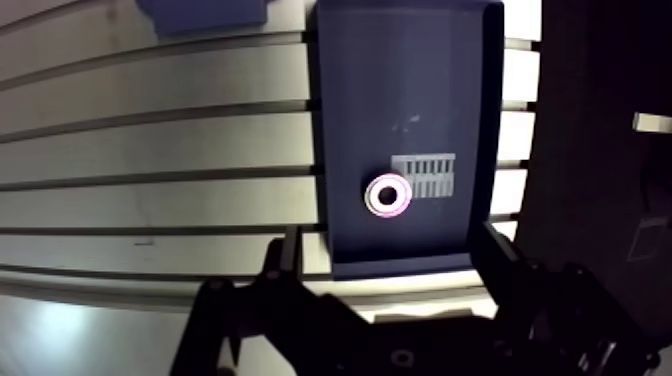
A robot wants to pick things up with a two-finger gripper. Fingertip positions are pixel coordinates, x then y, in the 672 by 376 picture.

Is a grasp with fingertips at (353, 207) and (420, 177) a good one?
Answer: Yes

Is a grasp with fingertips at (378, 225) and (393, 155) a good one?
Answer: Yes

